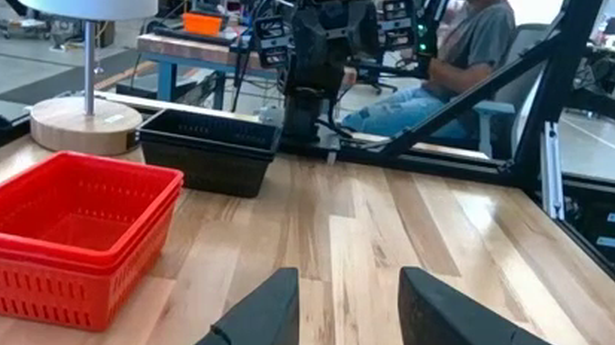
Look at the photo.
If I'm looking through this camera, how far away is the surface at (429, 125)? 29.9 inches
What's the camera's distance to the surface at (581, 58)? 27.7 inches
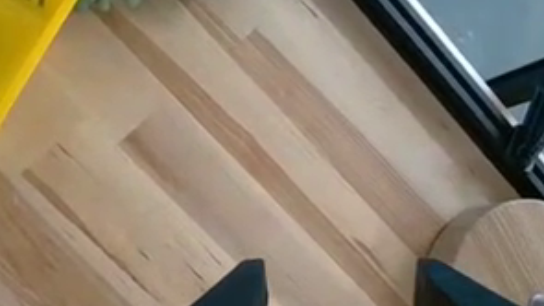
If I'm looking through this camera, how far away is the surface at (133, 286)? 12.7 inches
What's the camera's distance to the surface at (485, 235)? 15.1 inches
